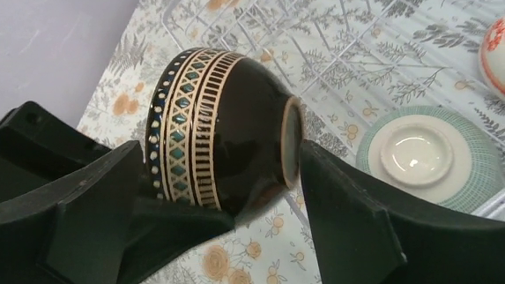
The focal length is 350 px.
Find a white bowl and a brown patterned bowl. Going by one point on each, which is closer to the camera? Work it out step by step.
White bowl: at (490, 47), depth ≈ 27.7 cm
Brown patterned bowl: at (224, 139), depth ≈ 16.0 cm
Comparison: 16.0 < 27.7
Closer: brown patterned bowl
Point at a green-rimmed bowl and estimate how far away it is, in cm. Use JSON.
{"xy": [472, 180], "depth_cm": 24.3}
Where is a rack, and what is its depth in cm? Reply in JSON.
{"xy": [368, 20], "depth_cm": 40.7}
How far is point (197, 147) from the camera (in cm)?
15.9
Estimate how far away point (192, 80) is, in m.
0.170
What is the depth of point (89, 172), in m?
0.105
